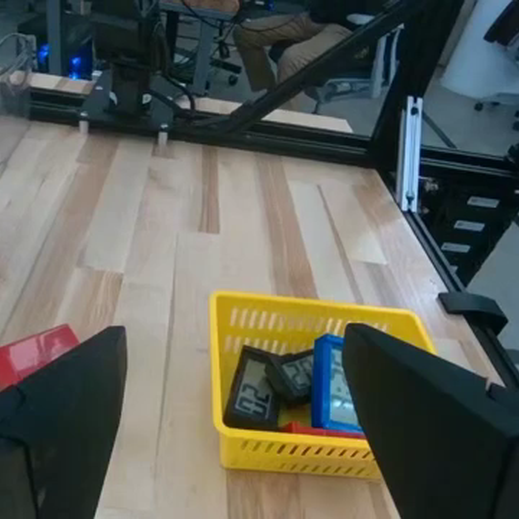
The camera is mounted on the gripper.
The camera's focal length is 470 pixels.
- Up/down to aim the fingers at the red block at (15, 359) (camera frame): Down.
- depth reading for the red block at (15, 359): 0.299 m.
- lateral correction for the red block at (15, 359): 0.129 m to the left.
